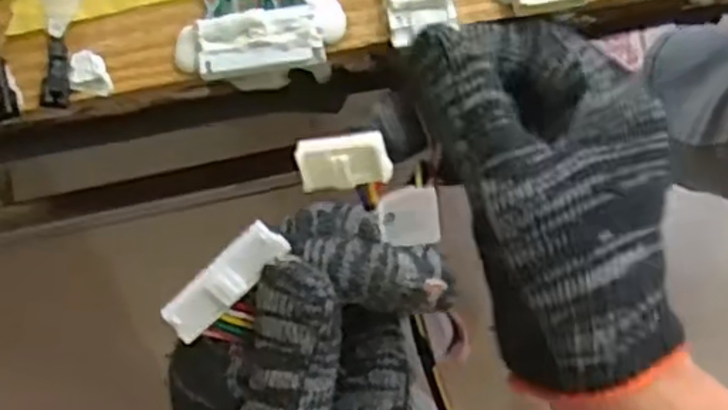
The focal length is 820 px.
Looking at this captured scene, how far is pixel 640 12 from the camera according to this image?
0.29 meters

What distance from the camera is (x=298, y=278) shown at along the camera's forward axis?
21.7 centimetres

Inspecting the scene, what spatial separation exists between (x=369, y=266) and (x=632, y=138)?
0.298ft

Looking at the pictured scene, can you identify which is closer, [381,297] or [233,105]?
[381,297]

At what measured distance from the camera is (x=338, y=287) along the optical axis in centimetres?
22.3

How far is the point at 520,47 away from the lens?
25.5 centimetres

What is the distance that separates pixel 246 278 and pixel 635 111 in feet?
0.41

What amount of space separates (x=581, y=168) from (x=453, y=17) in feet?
0.20

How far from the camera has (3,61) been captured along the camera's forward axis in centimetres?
25.3

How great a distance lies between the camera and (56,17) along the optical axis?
0.25 m

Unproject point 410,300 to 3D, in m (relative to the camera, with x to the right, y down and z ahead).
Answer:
(0.013, 0.025, 0.220)

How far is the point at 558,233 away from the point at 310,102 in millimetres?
103

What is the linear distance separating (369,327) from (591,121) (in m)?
0.09

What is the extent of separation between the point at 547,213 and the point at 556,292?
2.3 centimetres

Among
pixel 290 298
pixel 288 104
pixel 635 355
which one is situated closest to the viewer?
pixel 290 298

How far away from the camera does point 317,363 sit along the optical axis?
0.22 metres

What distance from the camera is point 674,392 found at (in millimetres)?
247

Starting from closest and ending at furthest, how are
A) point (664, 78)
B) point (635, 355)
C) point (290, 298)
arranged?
point (290, 298), point (635, 355), point (664, 78)

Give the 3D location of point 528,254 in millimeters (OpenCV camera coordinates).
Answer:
(47, 14, 232)

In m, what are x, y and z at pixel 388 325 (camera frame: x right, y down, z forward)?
(0.008, 0.038, 0.263)

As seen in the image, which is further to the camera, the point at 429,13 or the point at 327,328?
the point at 429,13

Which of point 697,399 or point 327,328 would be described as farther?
point 697,399

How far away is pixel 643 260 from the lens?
243mm
